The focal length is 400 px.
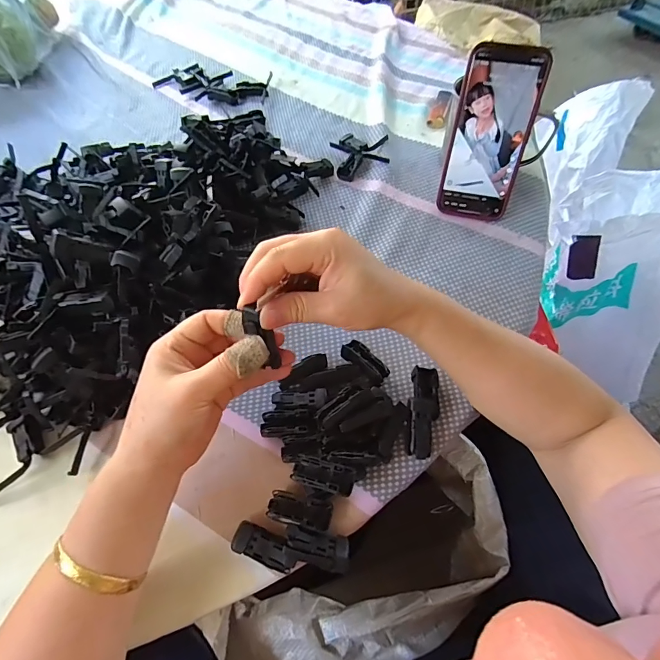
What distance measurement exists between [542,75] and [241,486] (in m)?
0.464

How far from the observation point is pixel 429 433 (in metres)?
0.314

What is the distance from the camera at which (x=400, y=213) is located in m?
0.464

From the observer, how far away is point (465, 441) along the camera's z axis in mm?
515

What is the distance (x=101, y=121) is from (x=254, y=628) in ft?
2.318

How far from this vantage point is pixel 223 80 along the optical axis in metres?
0.625

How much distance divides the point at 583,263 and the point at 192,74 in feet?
2.540

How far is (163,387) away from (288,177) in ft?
1.077

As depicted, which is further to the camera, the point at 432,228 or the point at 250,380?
the point at 432,228

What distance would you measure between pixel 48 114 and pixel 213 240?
46.7 cm

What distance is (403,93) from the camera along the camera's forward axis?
0.608 meters

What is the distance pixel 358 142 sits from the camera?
517mm

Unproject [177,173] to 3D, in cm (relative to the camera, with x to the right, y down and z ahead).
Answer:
(-14.4, -14.8, 38.3)

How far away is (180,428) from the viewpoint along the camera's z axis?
235 mm

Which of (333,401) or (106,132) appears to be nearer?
(333,401)

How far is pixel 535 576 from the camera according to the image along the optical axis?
0.432 meters

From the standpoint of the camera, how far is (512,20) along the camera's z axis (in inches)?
84.61

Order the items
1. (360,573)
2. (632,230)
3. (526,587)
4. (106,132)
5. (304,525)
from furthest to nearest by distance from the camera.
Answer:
(632,230) → (360,573) → (106,132) → (526,587) → (304,525)

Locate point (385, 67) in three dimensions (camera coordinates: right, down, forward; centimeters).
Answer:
(8.5, -40.5, 62.3)

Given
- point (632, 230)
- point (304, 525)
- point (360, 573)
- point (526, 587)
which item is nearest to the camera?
point (304, 525)

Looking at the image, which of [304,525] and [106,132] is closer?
[304,525]

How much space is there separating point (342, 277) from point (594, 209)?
0.959 meters

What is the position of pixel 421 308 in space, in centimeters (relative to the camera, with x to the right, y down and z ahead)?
(6.3, -1.5, 27.0)
